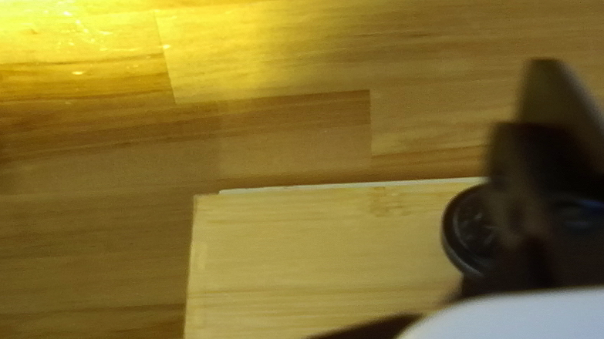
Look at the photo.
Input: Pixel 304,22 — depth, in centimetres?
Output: 29.6 cm
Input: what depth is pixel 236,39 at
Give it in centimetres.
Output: 29.9 cm
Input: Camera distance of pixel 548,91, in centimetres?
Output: 13.9 cm
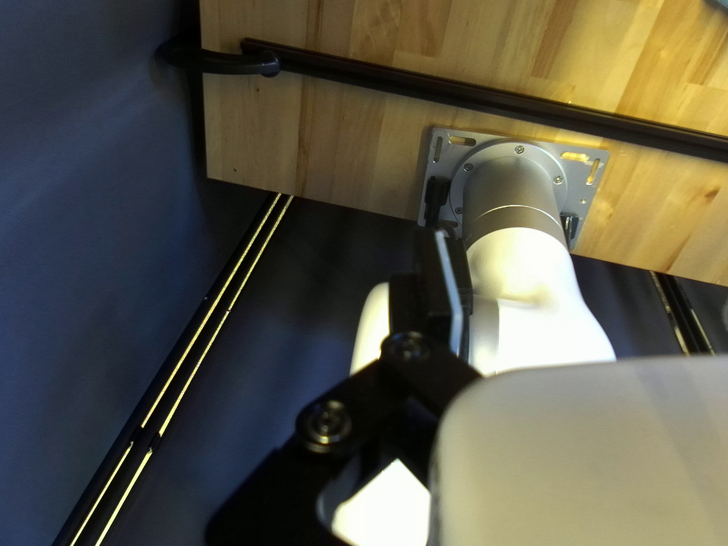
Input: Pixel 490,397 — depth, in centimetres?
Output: 7.4 cm
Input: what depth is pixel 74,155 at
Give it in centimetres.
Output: 43.5 cm
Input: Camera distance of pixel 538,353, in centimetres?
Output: 33.9 cm
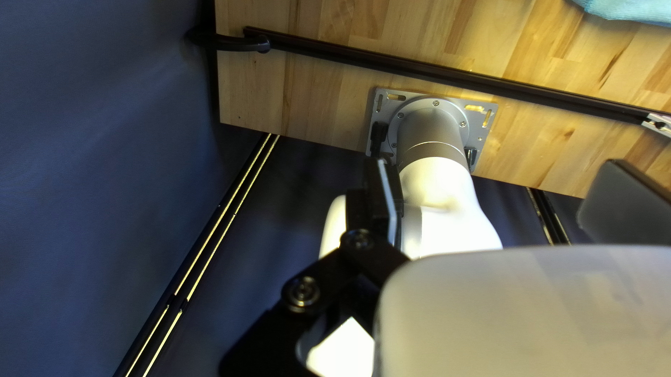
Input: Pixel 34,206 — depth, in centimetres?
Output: 33.4 cm
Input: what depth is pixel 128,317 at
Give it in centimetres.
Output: 54.2 cm
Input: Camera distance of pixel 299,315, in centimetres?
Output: 9.1 cm
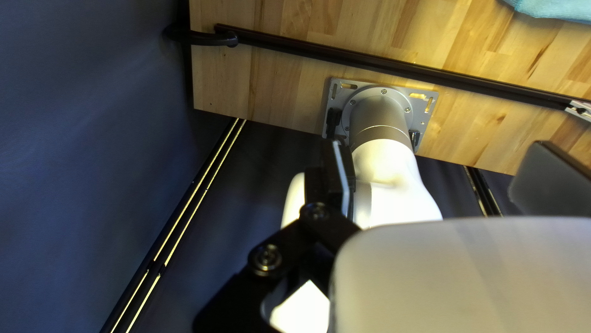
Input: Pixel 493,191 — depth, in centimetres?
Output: 103.2 cm
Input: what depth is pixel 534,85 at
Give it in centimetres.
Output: 52.6 cm
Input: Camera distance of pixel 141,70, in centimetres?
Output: 48.9 cm
